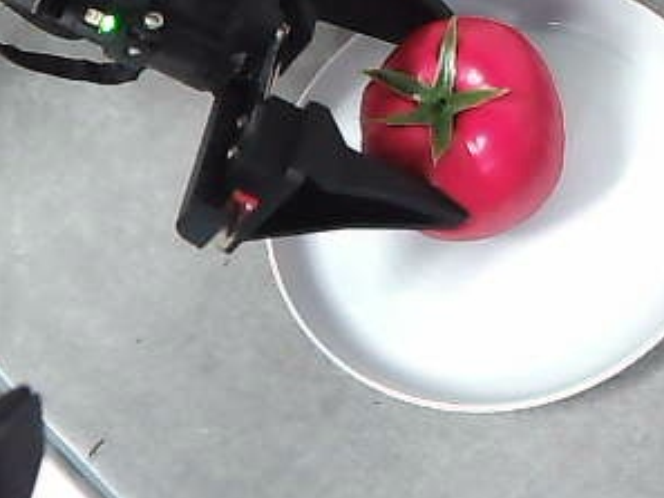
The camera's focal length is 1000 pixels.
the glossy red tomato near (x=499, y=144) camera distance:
33.6 cm
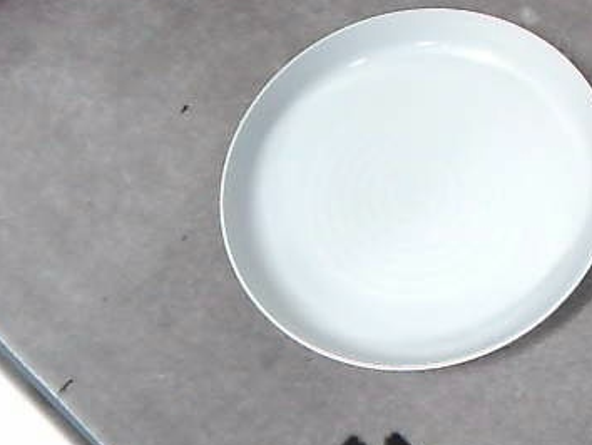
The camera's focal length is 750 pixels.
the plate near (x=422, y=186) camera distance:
36.2 cm
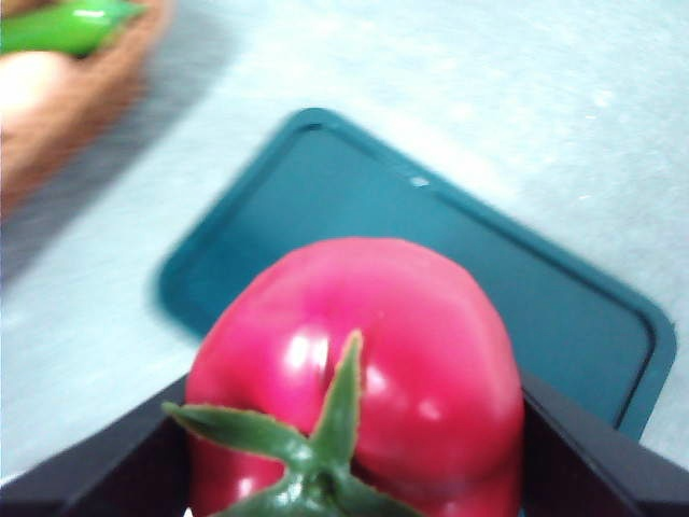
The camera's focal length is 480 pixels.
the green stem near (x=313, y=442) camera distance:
7.0 cm
